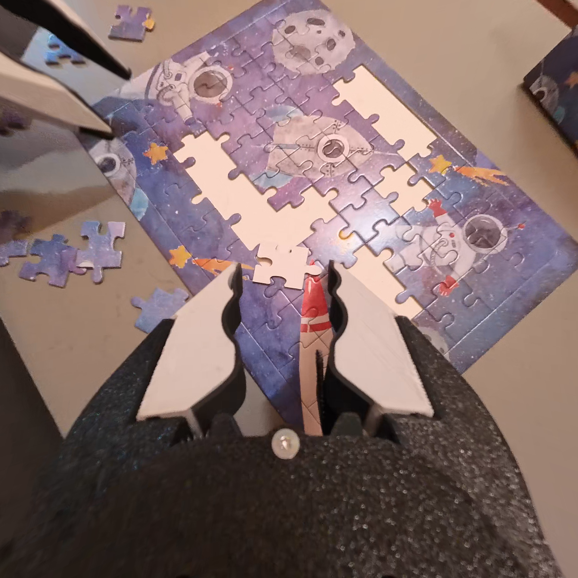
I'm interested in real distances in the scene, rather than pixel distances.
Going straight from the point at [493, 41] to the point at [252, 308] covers 10.8 inches.
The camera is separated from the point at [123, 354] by 5.9 inches.
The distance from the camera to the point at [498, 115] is 6.9 inches.
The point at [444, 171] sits 6.6 inches from the camera.
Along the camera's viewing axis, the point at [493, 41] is 7.4 inches out.
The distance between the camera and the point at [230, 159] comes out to 6.8 inches.
